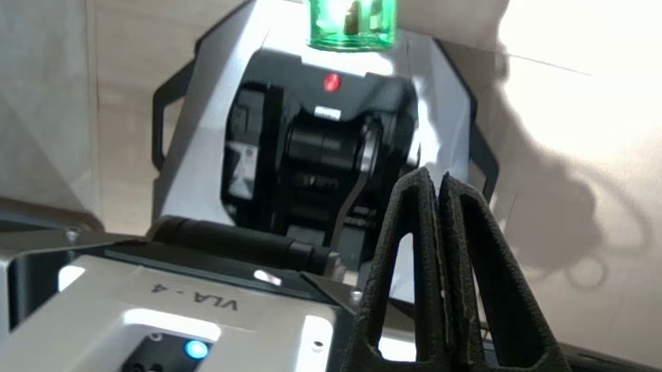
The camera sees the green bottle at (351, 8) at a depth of twenty-eight centimetres.
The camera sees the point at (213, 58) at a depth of ninety-two centimetres.
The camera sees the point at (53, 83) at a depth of one hundred twenty-nine centimetres.
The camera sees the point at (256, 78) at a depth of ninety-five centimetres.
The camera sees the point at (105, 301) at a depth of thirty-eight centimetres.
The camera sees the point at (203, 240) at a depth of fifty-three centimetres.
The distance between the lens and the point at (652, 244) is one hundred nineteen centimetres.
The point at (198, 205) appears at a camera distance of one hundred four centimetres.
